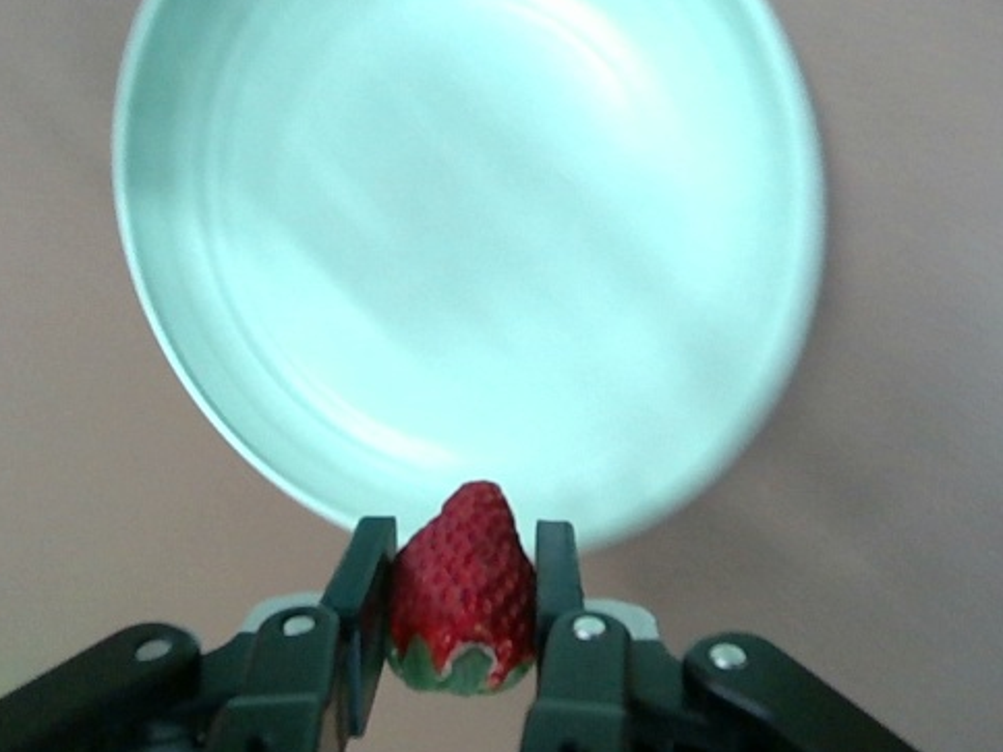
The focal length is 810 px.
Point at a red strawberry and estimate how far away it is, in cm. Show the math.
Location: (463, 587)
Edge pixels: (462, 485), (462, 695)
Size in the image = 695 - 485 = 210 px
Real size: about 3.7 cm
Distance = focal length * real size / size in the image = 810 * 3.7 / 210 = 14.3 cm
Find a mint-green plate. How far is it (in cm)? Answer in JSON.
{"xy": [467, 158], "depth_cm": 22.9}
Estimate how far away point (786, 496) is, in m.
0.229
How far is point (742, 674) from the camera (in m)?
0.105
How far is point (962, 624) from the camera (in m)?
0.223
